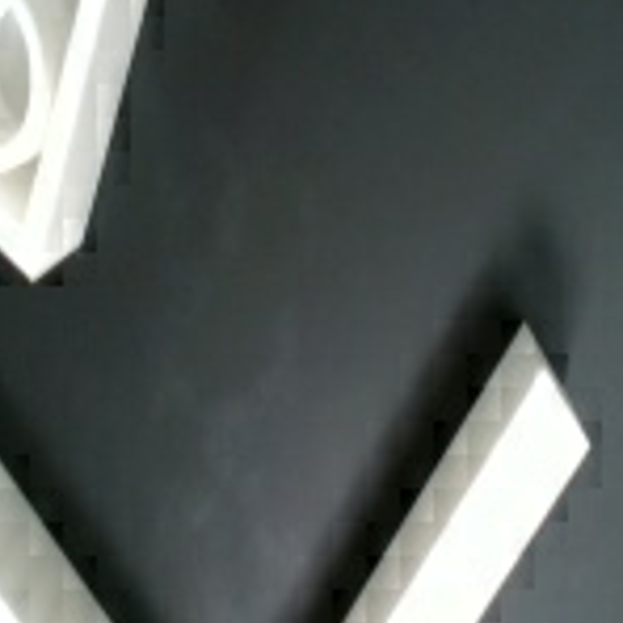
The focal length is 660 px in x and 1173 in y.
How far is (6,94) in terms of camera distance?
0.22m

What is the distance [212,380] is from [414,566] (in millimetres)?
78

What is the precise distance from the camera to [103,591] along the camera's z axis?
0.822 feet

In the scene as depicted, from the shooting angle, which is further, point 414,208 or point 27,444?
point 27,444

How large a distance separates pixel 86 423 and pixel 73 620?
39 millimetres

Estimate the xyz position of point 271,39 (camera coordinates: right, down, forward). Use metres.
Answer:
(-0.013, -0.049, 0.217)

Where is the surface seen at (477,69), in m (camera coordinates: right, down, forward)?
(0.053, -0.044, 0.211)

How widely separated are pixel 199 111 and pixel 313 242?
0.04 m

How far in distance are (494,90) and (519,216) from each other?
0.03 m

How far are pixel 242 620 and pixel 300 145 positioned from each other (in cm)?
10.1

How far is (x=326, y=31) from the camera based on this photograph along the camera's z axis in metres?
0.21

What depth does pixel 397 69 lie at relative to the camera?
0.702 ft

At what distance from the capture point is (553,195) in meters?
0.21

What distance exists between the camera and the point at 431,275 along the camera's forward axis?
8.74 inches

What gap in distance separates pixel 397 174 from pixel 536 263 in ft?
0.16

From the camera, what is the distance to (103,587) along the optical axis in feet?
0.82

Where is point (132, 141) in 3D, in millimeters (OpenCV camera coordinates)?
(-58, -31, 226)

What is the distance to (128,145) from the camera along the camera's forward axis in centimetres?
22.6

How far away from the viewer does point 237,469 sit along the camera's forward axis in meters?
0.24

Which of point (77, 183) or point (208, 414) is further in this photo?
point (208, 414)
